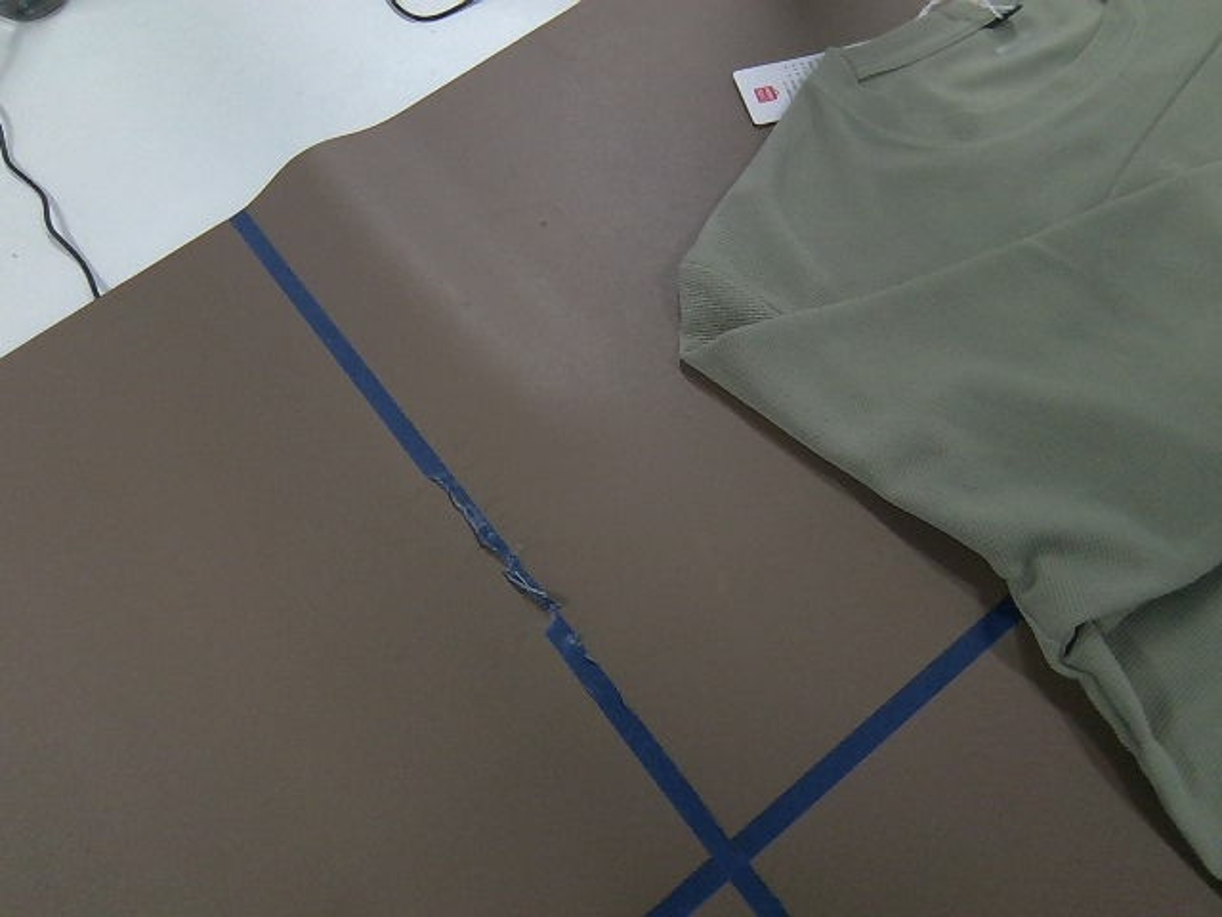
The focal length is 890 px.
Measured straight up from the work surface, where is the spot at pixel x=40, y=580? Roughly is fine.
0.00 m.
